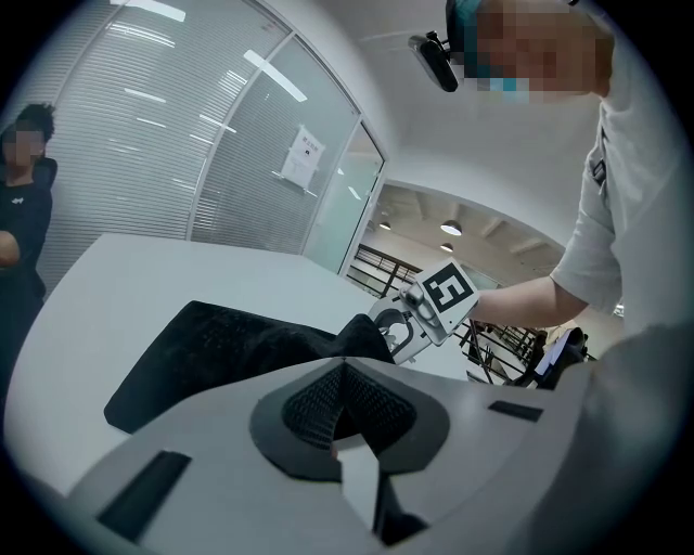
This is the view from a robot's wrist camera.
### The point at 492,254 — depth?
3.88 m

### The point at 273,173 — depth?
1.08 m

### The point at 301,207 — depth?
1.45 m

